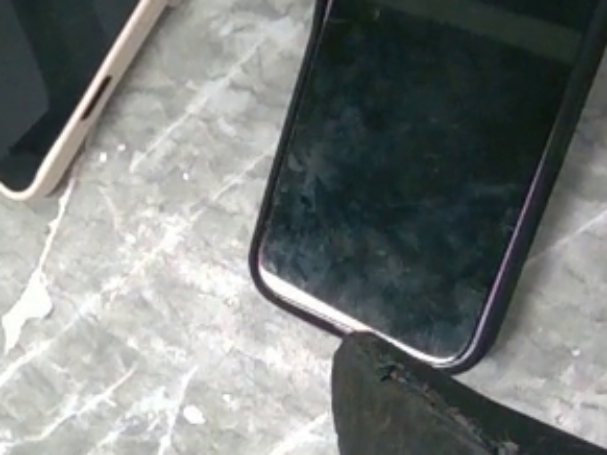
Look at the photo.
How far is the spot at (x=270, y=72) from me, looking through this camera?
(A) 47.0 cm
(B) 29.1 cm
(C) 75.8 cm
B

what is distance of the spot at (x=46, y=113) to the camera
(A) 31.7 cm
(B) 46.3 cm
A

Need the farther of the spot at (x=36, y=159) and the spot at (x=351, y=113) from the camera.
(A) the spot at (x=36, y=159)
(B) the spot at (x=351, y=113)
A

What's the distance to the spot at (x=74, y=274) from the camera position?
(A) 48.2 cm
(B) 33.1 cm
B

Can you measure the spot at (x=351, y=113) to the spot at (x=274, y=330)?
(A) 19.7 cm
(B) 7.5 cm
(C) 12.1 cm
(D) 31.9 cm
B

